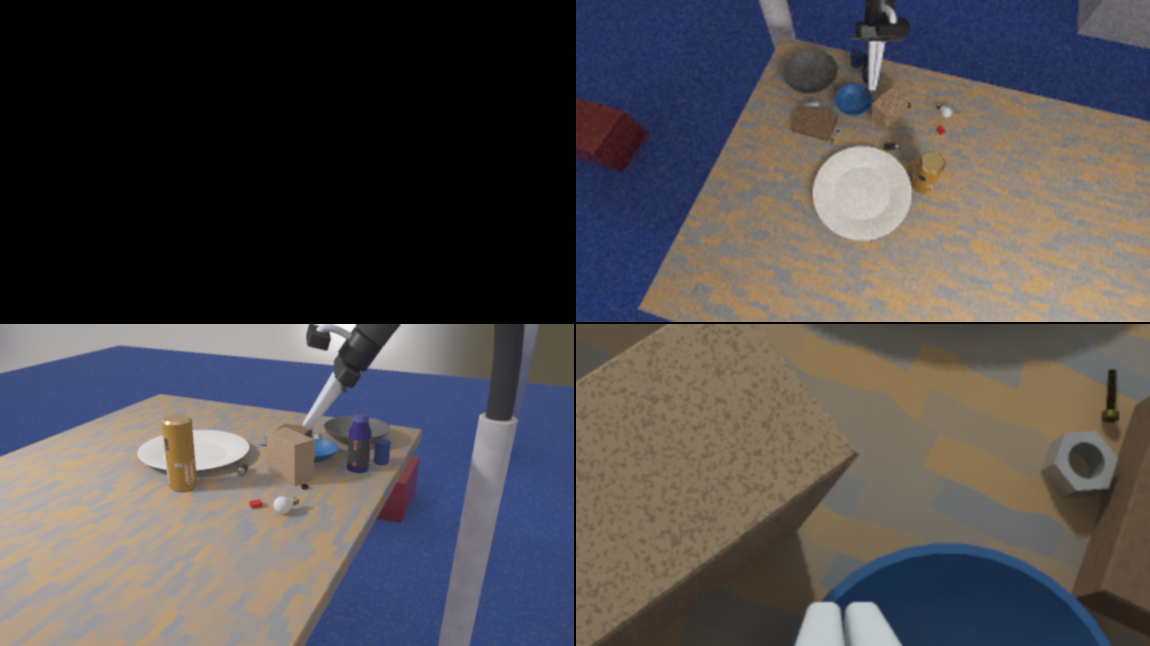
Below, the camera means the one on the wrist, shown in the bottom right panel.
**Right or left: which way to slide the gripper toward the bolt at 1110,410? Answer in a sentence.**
Aligning the TCP with the bolt at 1110,410 requires a shift to the right.

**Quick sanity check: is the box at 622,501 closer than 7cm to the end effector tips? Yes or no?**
yes

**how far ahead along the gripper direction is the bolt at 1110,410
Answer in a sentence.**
The gripper's remaining advance to be level with the bolt at 1110,410 is 4.9in.

